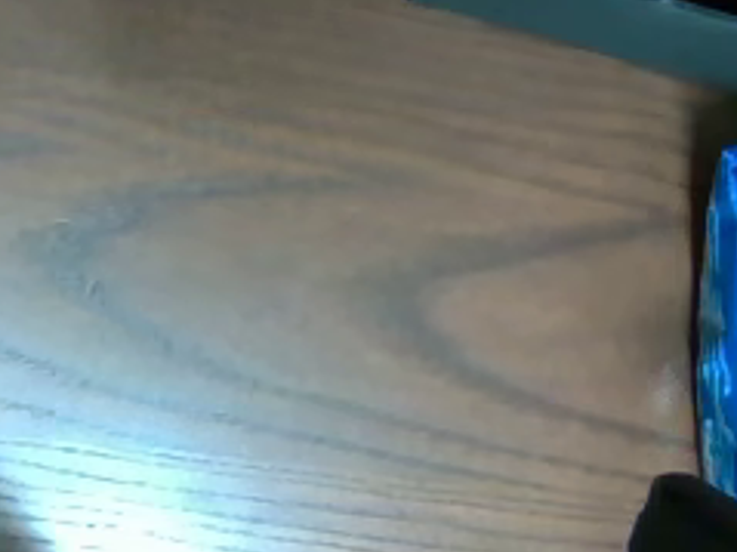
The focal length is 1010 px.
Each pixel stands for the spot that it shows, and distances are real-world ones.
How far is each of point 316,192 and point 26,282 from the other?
0.10 m

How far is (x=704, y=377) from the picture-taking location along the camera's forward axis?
364 millimetres

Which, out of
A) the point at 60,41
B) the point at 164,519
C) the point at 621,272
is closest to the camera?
the point at 60,41

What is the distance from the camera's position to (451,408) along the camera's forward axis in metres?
0.35

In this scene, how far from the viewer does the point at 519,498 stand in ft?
1.20

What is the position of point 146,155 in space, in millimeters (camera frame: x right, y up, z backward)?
(-72, 39, -319)

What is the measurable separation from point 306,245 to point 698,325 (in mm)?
137

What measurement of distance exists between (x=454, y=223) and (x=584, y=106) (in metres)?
0.06

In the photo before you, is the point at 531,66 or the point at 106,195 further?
the point at 531,66

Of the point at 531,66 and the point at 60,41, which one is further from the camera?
the point at 531,66

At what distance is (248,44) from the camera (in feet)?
1.06

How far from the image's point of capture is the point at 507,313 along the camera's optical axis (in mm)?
355

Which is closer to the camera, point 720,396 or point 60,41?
point 60,41

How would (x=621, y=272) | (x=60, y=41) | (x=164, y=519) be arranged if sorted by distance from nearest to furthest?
(x=60, y=41), (x=164, y=519), (x=621, y=272)

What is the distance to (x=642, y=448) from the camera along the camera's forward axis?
14.67 inches

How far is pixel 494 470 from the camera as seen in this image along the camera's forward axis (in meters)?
0.36

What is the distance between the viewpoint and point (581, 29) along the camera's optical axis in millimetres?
320

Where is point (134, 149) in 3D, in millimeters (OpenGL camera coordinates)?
(-76, 41, -318)

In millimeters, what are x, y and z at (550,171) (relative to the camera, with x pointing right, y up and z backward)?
(59, 36, -352)

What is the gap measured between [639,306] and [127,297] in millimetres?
173

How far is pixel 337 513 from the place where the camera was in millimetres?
350

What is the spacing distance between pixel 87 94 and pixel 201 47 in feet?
0.13

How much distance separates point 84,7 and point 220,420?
0.14m
